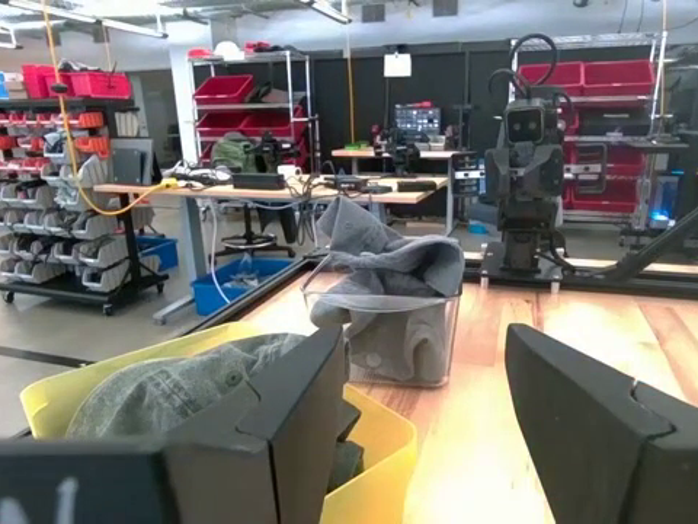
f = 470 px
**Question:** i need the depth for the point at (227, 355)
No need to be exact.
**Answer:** 13 inches.

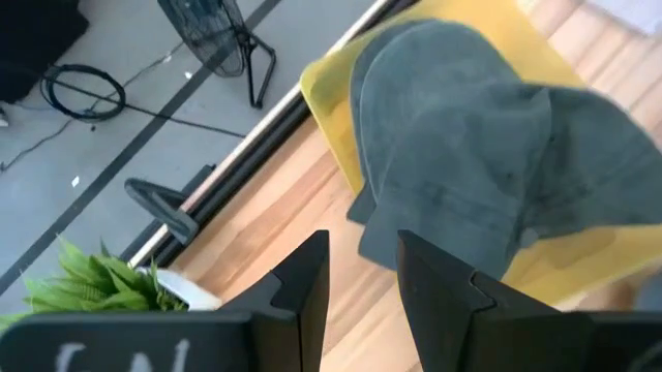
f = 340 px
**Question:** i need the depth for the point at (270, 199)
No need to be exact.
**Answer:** 14 inches.

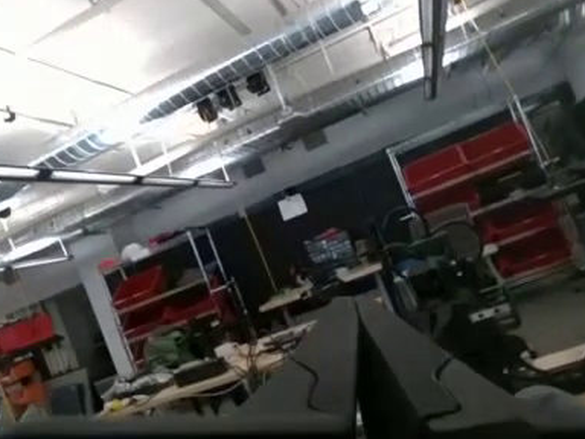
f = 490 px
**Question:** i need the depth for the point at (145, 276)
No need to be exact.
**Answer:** 195 inches.

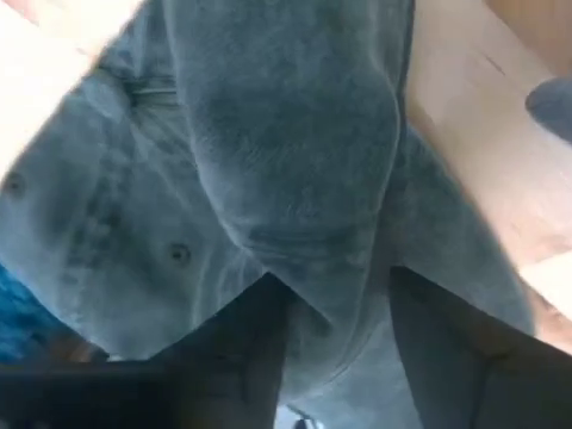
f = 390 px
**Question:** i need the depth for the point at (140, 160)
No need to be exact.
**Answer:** 5 inches.

